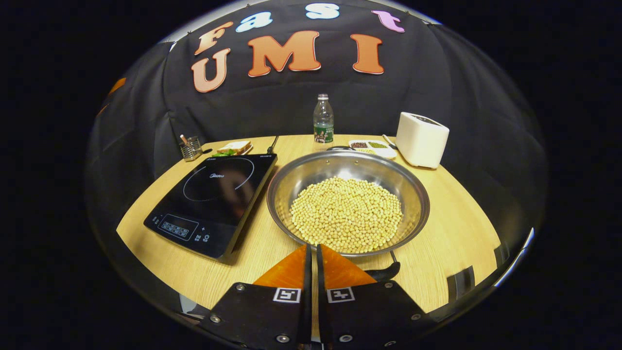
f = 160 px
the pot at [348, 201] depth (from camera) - 10.8in
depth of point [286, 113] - 27.5in
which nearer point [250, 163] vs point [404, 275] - point [404, 275]
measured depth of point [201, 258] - 6.8in
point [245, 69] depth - 20.5in
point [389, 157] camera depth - 17.9in
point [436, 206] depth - 10.2in
